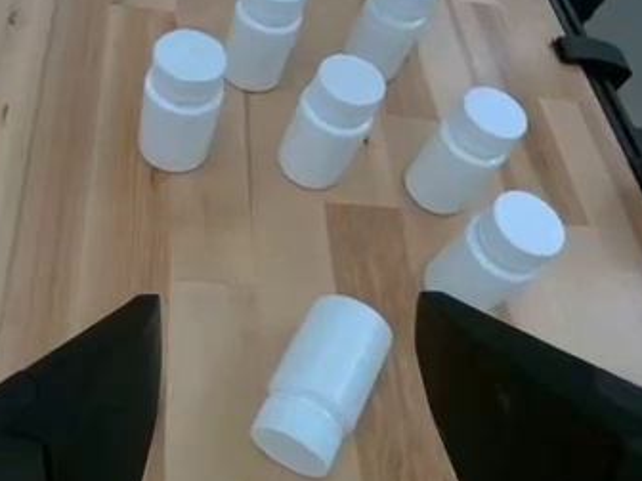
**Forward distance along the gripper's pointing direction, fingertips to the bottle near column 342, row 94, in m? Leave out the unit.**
0.210

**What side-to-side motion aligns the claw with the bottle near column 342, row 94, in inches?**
right 1.6

